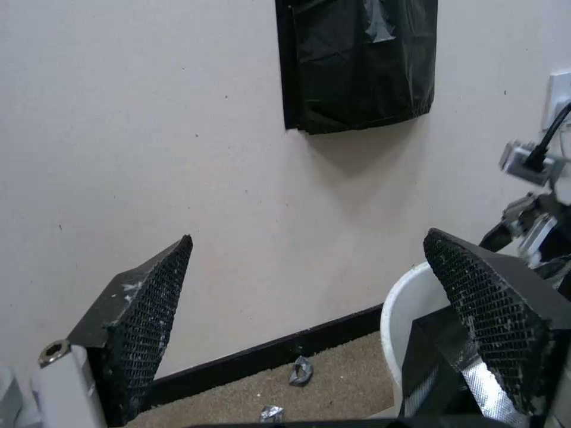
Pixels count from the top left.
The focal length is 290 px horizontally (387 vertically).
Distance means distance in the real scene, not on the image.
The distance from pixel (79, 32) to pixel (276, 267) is 45.8 centimeters.
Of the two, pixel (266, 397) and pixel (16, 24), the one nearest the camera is pixel (16, 24).
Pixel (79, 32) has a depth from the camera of 45.0 centimeters.
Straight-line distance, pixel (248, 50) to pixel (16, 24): 34.9 centimeters.
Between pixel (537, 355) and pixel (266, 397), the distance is 61.9 centimeters.
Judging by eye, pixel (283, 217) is 59.0 centimeters from the camera.
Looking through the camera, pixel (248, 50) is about 50.1 centimeters away.
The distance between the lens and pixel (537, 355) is 7.5 centimeters.
